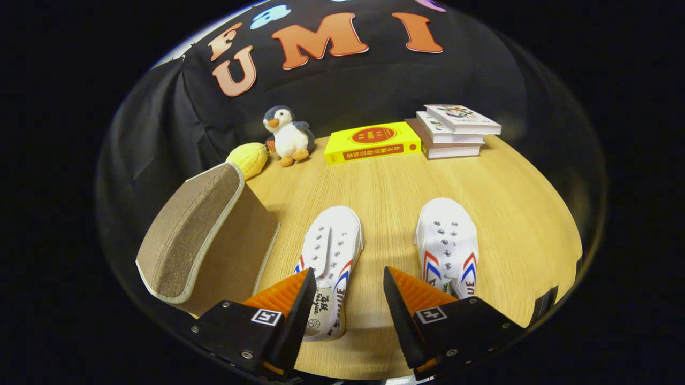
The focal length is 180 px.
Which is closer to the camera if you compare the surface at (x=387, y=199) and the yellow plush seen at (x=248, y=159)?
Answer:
The surface at (x=387, y=199).
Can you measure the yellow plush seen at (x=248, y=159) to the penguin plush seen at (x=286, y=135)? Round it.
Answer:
16 cm.
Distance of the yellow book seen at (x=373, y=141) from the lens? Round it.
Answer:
46 cm.
